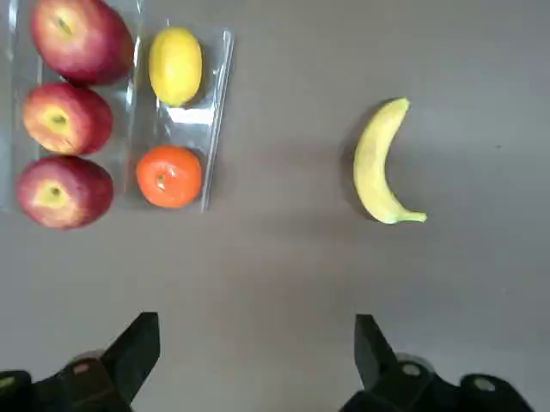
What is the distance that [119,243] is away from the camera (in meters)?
0.486

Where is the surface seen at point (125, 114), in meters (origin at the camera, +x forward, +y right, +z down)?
(0.376, -0.172, -0.109)

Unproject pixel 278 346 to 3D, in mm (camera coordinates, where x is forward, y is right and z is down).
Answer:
(528, 2, 216)

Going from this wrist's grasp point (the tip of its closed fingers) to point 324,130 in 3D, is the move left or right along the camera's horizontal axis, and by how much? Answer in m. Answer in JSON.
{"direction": "right", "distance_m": 0.074}

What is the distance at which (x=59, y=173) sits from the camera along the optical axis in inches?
12.43

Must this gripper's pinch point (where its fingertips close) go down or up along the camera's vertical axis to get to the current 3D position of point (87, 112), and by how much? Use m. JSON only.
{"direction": "up", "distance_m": 0.144}

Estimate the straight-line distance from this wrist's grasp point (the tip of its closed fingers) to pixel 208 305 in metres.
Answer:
0.380

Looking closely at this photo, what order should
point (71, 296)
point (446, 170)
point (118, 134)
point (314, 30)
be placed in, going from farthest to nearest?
point (71, 296), point (446, 170), point (314, 30), point (118, 134)

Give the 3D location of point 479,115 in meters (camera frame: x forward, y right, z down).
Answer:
(0.453, 0.279, -0.131)

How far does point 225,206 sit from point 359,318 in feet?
1.164

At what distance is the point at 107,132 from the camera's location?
339 mm

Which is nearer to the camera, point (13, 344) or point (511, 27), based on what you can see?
point (511, 27)

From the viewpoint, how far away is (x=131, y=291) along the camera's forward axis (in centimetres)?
50.3

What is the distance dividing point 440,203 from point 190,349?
0.443m

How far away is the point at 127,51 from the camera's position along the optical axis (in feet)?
1.052

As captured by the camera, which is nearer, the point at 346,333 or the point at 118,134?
the point at 118,134

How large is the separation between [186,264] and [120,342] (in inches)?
15.38

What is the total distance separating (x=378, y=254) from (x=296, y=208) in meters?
0.143

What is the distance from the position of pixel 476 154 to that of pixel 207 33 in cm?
39.9

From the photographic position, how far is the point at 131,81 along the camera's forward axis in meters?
0.364

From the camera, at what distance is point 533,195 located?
479 mm

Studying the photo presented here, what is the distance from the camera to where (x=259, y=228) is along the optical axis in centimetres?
48.4

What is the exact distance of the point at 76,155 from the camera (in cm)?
33.9

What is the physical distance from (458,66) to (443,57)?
2.4 cm

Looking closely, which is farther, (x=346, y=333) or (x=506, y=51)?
(x=346, y=333)

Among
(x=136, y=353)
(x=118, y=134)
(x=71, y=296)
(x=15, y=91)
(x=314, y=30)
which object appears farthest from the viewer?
(x=71, y=296)

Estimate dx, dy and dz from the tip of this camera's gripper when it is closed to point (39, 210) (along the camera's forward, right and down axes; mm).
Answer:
(160, -218, -51)
